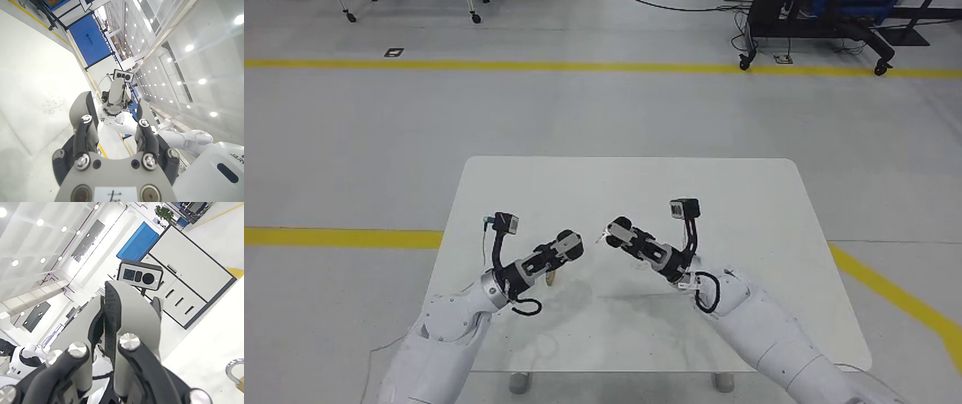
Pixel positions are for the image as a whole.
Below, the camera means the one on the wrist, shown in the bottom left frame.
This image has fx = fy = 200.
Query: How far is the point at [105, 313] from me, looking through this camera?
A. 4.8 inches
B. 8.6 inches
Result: A
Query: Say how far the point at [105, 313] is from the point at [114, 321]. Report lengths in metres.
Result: 0.012 metres
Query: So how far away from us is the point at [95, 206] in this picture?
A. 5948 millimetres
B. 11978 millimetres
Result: A
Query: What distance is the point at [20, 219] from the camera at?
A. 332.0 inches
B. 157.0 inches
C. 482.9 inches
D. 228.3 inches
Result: B
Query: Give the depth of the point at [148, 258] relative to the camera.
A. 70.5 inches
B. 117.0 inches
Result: A
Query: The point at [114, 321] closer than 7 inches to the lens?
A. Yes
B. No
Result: A
